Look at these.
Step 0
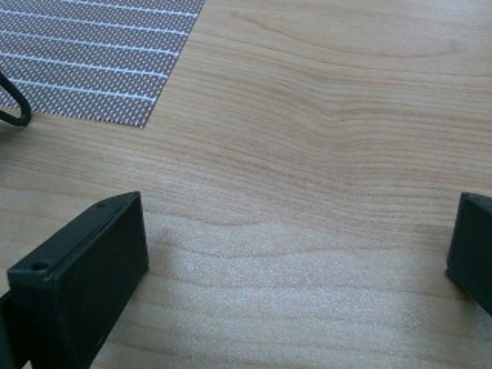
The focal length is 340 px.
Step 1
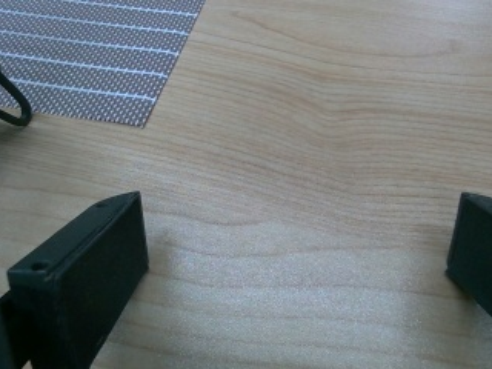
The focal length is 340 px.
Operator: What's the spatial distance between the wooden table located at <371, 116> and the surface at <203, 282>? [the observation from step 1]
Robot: ~8.2cm
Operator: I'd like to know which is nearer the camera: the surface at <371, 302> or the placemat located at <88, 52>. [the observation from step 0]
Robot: the surface at <371, 302>
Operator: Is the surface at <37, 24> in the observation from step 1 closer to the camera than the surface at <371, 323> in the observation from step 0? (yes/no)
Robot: no
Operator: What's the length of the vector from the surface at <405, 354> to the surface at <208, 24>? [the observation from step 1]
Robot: ~14.4cm
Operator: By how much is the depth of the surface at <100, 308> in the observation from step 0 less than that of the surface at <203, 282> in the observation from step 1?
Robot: 3.0cm
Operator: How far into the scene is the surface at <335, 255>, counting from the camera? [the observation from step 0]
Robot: ~9.8cm
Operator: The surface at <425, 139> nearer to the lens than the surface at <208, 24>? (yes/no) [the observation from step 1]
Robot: yes
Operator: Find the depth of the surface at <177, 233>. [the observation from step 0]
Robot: ~10.4cm
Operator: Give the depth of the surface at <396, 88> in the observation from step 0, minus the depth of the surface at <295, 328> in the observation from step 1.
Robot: 3.6cm
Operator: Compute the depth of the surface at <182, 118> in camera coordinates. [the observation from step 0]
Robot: ~12.4cm
